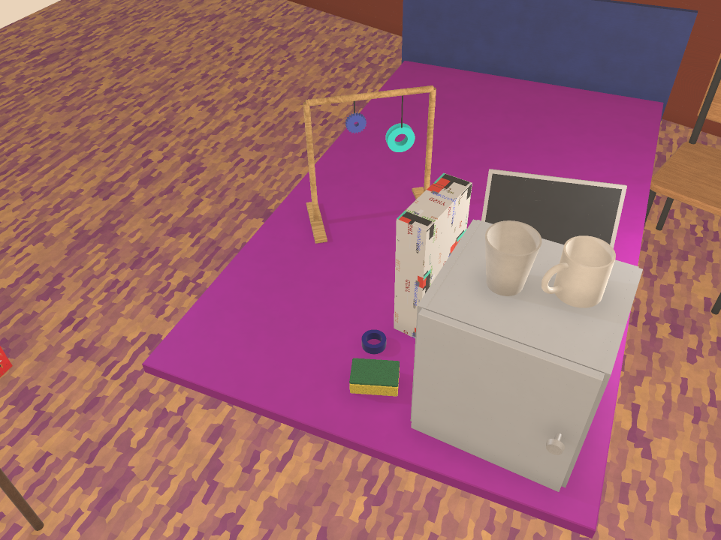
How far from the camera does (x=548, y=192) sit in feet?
4.67

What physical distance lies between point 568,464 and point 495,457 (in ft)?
0.42

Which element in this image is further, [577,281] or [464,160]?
[464,160]

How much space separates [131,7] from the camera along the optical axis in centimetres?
515.3

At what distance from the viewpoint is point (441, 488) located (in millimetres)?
1988

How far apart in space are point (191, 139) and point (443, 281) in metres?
2.94

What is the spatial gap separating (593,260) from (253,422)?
152.7 centimetres

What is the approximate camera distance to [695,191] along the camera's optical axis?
2.35 m

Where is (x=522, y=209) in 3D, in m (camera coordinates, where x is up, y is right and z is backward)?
(0.140, 0.374, -1.448)

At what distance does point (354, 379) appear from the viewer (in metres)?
1.18

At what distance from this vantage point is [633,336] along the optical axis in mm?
2438

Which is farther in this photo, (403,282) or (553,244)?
(403,282)

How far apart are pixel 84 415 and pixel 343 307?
1.34 m

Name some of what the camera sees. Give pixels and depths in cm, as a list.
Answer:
- gear [353,119]: 140.4 cm
- cup [506,266]: 90.9 cm

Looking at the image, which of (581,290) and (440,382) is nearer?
(581,290)

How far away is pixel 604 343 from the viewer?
886 millimetres

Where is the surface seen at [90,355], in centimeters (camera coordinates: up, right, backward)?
(-33.2, -104.2, -242.0)

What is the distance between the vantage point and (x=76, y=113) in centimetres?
384.7
